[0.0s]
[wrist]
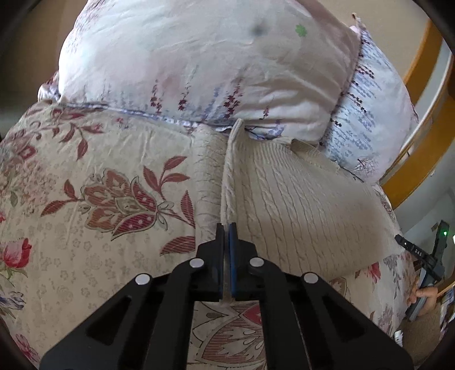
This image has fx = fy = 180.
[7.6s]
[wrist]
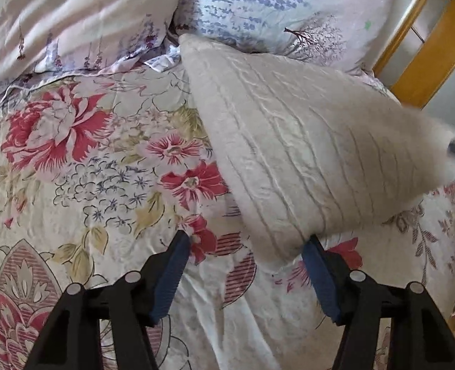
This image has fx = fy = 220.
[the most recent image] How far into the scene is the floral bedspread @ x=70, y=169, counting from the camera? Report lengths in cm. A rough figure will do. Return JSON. {"estimate_cm": 13}
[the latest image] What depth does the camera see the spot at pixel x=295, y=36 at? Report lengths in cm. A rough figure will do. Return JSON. {"estimate_cm": 26}
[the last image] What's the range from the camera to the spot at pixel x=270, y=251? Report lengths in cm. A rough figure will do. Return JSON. {"estimate_cm": 11}
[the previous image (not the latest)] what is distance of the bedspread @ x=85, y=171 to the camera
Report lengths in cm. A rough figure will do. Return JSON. {"estimate_cm": 14}
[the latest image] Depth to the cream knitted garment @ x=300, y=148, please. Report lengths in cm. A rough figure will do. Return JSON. {"estimate_cm": 11}
